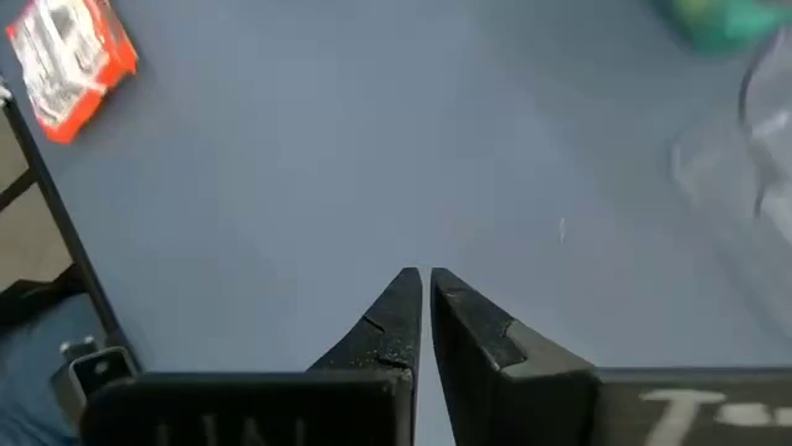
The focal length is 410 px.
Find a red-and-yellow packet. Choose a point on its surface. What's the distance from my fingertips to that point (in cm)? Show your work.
Where the fingertips would meet: pixel (435, 293), depth ≈ 10.9 cm
Red-and-yellow packet: pixel (69, 39), depth ≈ 34.0 cm
Forward = object depth - fingertip depth = 34.0 - 10.9 = 23.1 cm
Right of the fingertips ≈ -28.6 cm
Down from the fingertips ≈ -17.4 cm
Straight-line distance = √(forward² + right² + down²) = √(23.1² + (-28.6)² + (-17.4)²) = 40.7 cm
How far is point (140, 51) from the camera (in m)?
0.362
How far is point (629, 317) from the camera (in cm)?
24.7
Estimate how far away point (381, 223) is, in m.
0.293
